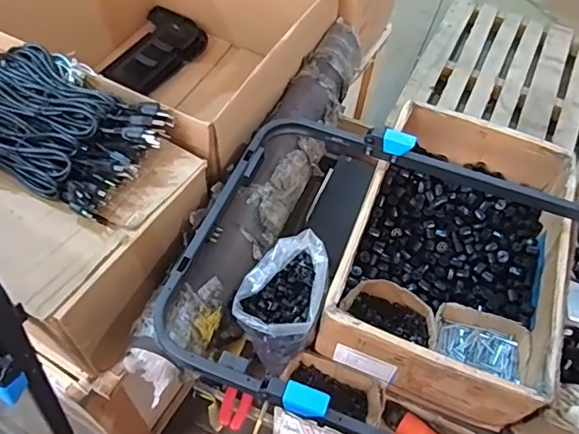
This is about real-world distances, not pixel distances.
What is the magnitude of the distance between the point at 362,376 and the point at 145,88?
34.07 inches

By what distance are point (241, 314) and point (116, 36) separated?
97.3cm

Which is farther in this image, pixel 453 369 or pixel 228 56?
pixel 228 56

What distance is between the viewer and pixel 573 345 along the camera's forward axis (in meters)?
0.885

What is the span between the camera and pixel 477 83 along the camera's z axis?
227.5 cm

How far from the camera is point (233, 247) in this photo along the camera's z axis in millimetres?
822

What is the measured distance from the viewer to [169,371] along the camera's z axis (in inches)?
28.94

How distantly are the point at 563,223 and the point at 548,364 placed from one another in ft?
0.904

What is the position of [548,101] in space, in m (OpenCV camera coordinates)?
(1.131, -0.507, 2.260)

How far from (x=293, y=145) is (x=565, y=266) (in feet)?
1.657

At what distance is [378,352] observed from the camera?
788mm

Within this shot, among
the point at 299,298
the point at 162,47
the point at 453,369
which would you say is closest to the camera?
the point at 453,369

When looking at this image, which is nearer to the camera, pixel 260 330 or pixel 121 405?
pixel 260 330

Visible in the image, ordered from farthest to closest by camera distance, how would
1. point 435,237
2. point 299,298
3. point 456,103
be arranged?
point 456,103 → point 435,237 → point 299,298

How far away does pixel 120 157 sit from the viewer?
814 millimetres

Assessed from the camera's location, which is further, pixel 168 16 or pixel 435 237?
pixel 168 16

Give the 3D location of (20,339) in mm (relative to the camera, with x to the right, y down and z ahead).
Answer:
(-356, 162, 684)

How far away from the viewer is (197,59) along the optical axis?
1.357m

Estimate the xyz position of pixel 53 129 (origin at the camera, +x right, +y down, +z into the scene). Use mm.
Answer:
(-378, -140, 827)

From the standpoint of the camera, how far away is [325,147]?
0.989m

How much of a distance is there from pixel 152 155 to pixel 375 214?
445 mm

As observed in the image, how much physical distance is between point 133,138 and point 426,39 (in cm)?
208.2

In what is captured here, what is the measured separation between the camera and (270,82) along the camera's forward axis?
39.30 inches
